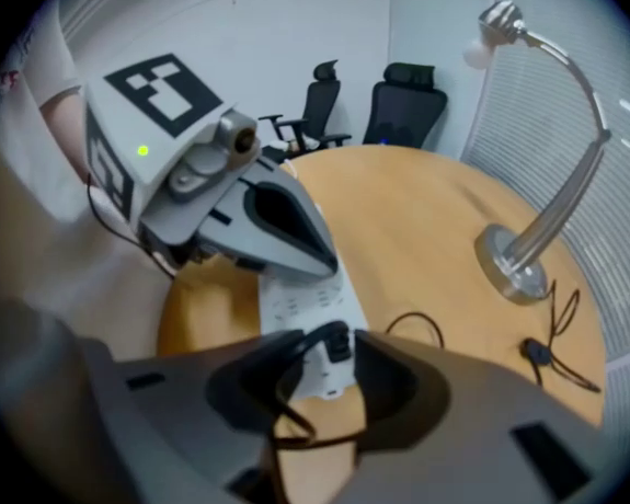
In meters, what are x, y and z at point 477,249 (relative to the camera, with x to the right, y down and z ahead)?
(0.259, -0.004, 0.195)

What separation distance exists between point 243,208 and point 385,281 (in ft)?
0.550

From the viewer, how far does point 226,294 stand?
191 millimetres

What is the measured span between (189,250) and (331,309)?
0.122m

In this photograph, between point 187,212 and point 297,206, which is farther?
point 297,206

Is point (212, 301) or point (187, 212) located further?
point (212, 301)

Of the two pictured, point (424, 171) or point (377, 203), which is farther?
point (424, 171)

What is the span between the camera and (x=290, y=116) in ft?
4.477

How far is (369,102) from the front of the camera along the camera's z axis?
1233 mm

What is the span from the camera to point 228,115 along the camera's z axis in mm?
78

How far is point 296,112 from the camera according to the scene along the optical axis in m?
1.338

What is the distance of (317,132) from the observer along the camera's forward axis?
1.175 metres

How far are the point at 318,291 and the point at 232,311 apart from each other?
0.106m

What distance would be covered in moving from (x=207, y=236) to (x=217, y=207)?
0.019 metres

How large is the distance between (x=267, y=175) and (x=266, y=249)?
2.44 inches

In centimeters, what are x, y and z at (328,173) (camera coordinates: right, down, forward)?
(2.9, -18.3, 36.0)

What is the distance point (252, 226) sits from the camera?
0.332 feet

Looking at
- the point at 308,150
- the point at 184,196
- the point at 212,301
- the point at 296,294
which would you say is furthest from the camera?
the point at 308,150

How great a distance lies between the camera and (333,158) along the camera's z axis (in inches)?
16.56

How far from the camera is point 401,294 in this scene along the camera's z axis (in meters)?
0.173

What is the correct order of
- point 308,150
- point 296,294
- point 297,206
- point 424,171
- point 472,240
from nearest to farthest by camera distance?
point 297,206, point 296,294, point 472,240, point 424,171, point 308,150

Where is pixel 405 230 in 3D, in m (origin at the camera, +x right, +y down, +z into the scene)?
(0.142, -0.034, 0.234)

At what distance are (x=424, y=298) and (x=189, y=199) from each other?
233 mm
